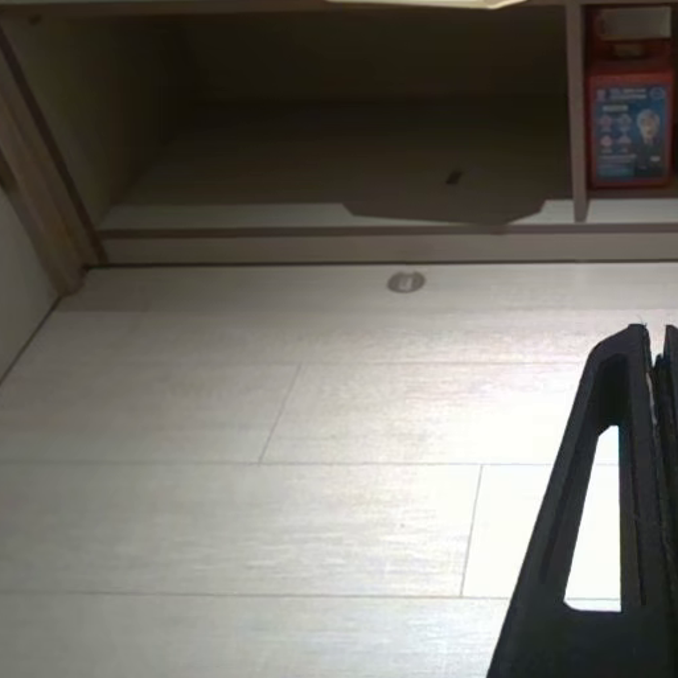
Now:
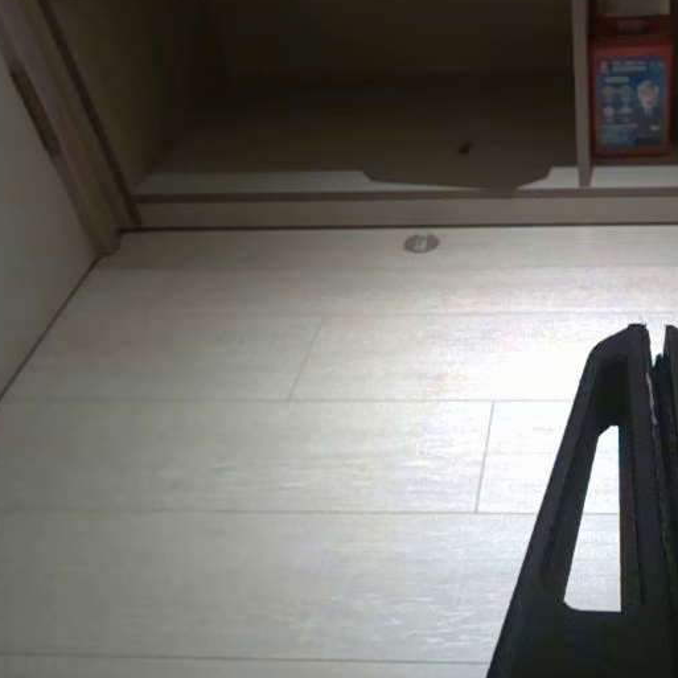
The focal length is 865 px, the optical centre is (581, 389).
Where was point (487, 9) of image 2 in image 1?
[477, 29]
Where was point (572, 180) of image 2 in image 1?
[568, 214]
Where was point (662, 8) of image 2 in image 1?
[663, 30]
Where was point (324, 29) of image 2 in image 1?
[305, 49]
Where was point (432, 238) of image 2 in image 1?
[418, 276]
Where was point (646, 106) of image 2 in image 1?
[646, 136]
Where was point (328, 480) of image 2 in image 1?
[300, 556]
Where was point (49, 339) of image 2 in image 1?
[4, 389]
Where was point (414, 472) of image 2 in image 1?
[394, 548]
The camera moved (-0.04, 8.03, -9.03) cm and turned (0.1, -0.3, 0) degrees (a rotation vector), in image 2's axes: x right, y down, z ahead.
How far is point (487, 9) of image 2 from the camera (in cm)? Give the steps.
Same point in image 1: (477, 29)
Lens distortion: small
With the camera's turn undone = (477, 29) rotated by (-0.1, 0.3, 0) degrees = (482, 31)
Shift in y = 31 - 9 = 22 px
Pixels from centre = 31 - 389 = -358 px
Depth = (focal length × move down - pixels from centre × move ahead) / shift = (865 × 8.03 - (-358) × (-9.03)) / 22 = (6945.95 - 3232.74) / 22 = 3713.21 / 22 = 168.8 cm
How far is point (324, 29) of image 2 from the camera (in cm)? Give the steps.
Same point in image 1: (305, 49)
Lens distortion: small
With the camera's turn undone = (305, 49) rotated by (-0.1, 0.3, 0) degrees = (310, 51)
Shift in y = 51 - 29 = 22 px
Pixels from centre = 51 - 389 = -338 px
Depth = (focal length × move down - pixels from centre × move ahead) / shift = (865 × 8.03 - (-338) × (-9.03)) / 22 = (6945.95 - 3052.14) / 22 = 3893.81 / 22 = 177.0 cm
